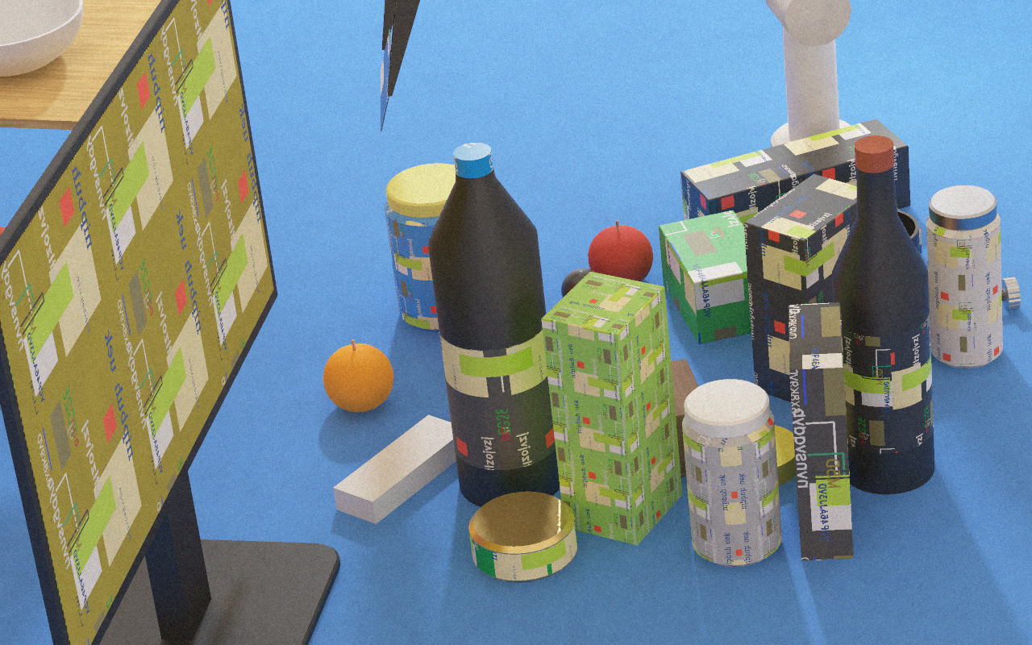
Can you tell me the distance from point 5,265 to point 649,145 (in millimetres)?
1176

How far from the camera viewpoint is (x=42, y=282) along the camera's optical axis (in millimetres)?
2009

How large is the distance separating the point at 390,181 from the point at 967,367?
0.542 meters

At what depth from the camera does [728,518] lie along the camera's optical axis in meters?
2.354

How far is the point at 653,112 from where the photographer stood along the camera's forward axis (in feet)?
10.103

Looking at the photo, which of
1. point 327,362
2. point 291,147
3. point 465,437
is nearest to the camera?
point 465,437

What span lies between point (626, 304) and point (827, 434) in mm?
187

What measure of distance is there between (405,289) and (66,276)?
0.708 metres

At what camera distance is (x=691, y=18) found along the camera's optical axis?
3262mm

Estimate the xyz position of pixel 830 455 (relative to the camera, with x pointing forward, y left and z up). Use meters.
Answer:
(2.330, -0.243, -0.103)

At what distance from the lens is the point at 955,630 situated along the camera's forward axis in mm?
2286

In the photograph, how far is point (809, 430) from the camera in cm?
231.9

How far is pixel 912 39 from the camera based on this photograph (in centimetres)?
316.6

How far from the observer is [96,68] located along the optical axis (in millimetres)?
2616

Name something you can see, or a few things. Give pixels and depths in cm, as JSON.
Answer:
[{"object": "bottle", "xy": [884, 335], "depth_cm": 237.3}]

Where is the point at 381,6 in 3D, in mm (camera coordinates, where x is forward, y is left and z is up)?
(3370, 150, 353)

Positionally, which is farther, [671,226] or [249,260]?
[671,226]

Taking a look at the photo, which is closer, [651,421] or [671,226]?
[651,421]
